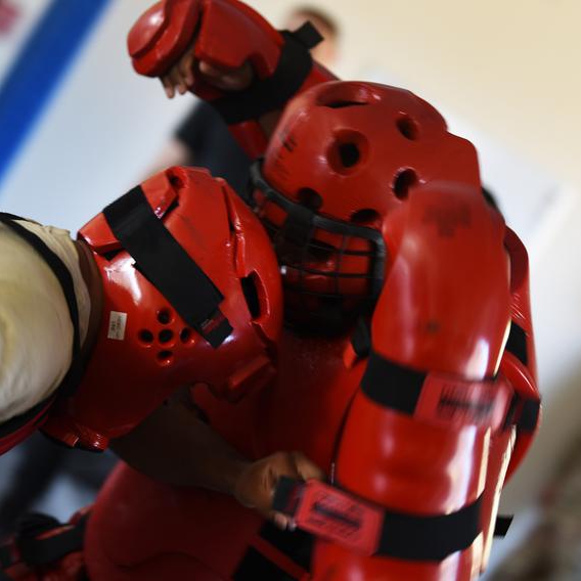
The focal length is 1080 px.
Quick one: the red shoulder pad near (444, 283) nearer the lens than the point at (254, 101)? yes
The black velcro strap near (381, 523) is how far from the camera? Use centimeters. It's about 108.4 cm away.
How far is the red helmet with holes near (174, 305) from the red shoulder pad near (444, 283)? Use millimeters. Approximately 294 mm.
